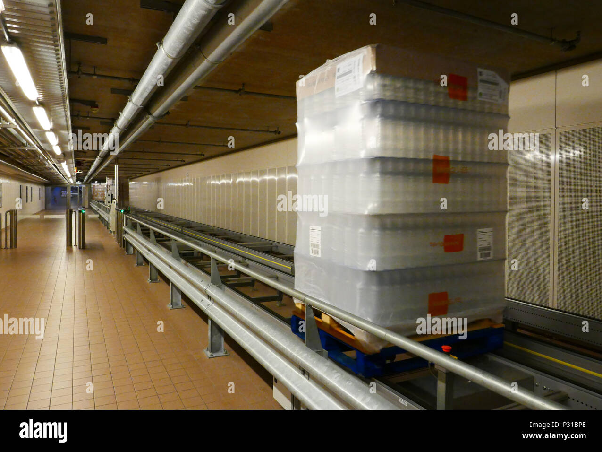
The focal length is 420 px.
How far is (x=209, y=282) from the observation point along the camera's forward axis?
15.4ft

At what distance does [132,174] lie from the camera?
103ft

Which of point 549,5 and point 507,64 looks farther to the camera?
point 507,64

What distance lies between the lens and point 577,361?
282 centimetres

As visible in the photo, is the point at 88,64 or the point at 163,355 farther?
the point at 88,64

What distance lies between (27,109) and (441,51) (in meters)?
6.80

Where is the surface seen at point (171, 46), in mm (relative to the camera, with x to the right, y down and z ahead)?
(-1210, -1678, 3964)

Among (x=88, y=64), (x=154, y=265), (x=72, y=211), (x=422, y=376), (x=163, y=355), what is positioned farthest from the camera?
(x=72, y=211)

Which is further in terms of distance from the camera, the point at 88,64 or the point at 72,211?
the point at 72,211

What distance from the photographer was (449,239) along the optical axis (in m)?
2.66

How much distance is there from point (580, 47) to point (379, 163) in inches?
158

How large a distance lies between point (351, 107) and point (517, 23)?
302 centimetres

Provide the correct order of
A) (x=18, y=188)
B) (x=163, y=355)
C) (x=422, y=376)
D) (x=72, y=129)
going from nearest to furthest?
(x=422, y=376) < (x=163, y=355) < (x=72, y=129) < (x=18, y=188)

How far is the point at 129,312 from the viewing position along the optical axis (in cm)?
641

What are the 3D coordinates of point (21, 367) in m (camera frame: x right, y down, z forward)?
(-2.86, 1.44, 4.33)

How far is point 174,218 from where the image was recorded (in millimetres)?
21683

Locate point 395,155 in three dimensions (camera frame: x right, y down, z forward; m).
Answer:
(0.54, -0.40, 2.42)

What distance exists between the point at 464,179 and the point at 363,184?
740mm

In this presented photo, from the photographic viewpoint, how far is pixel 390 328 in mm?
2474

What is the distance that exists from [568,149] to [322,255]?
4.03 m

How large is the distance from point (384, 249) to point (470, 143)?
3.09 feet

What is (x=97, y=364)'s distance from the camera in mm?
4427

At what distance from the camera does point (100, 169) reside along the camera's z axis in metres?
21.4
